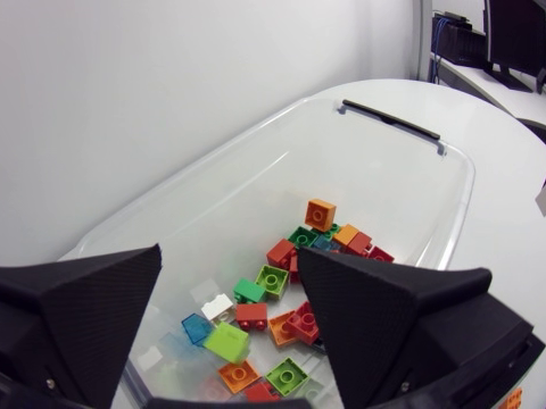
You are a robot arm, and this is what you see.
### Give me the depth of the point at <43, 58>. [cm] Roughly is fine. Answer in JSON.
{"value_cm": 19}

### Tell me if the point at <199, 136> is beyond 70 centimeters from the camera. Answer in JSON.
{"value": false}

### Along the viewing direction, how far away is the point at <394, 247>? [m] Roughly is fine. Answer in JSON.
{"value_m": 0.32}

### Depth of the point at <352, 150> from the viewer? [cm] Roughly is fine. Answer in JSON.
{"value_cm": 27}

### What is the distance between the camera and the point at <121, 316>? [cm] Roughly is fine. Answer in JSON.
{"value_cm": 6}

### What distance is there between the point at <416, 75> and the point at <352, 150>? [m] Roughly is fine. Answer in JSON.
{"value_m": 0.76}

